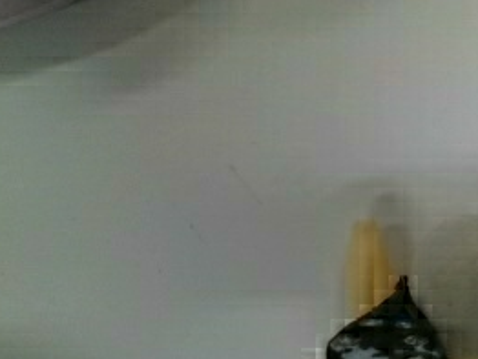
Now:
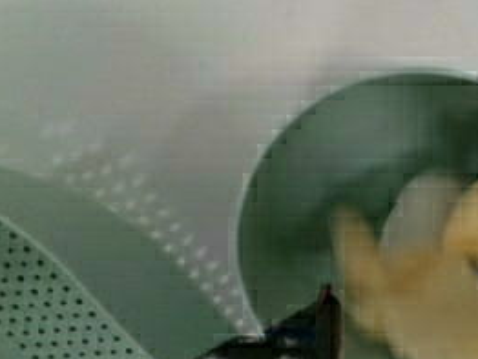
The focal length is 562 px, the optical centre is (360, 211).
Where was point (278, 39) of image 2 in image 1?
out of view
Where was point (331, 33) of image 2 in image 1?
out of view
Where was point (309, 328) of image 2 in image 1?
on the gripper
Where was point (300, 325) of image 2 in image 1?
on the gripper
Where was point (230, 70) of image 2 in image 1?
out of view
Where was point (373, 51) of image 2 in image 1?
out of view
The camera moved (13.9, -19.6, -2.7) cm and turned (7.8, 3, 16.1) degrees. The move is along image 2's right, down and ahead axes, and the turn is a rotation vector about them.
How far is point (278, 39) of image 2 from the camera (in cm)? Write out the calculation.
Match in image 1: out of view, so can't triangulate
Depth ≈ 26.9 cm
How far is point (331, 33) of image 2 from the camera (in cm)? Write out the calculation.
Match in image 1: out of view, so can't triangulate
Depth ≈ 26.9 cm
